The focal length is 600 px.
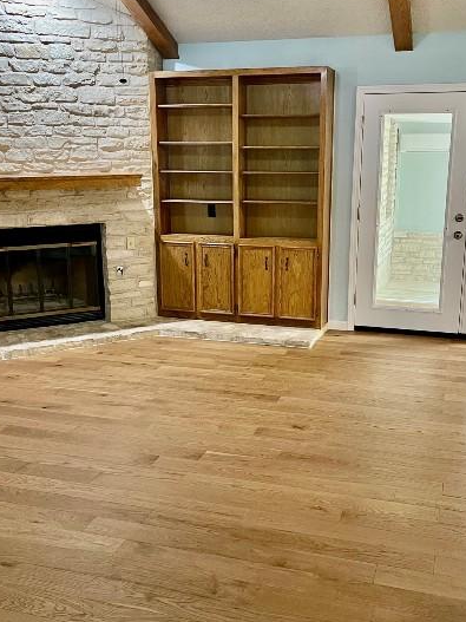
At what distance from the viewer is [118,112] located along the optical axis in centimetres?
538

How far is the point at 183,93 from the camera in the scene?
5732 mm

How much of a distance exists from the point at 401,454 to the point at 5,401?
2.53m

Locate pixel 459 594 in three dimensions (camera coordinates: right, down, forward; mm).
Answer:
(816, 1020, 2154)

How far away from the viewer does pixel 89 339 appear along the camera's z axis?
5.25m

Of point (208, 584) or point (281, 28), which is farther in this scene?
point (281, 28)

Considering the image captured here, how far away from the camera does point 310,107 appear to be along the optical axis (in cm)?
541

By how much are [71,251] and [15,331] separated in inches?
33.3

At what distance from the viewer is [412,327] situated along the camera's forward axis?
17.9 ft

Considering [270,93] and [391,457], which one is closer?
[391,457]

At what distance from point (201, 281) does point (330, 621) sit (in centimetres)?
400

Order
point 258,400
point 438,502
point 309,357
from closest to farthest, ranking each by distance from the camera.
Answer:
point 438,502
point 258,400
point 309,357

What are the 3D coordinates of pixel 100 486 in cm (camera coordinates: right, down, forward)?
(-63, 85, 293)

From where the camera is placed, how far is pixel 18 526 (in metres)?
2.62

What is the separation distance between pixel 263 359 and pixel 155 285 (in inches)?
62.3

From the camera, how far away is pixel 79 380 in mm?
4399

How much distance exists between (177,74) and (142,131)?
59 cm

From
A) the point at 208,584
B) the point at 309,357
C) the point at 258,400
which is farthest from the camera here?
the point at 309,357

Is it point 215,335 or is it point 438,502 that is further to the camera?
point 215,335

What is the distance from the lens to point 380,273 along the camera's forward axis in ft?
18.0

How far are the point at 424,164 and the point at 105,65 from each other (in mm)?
2895

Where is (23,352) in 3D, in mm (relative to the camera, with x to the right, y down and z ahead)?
(-1701, 334, 4949)

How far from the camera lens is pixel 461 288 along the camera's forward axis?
17.2 ft
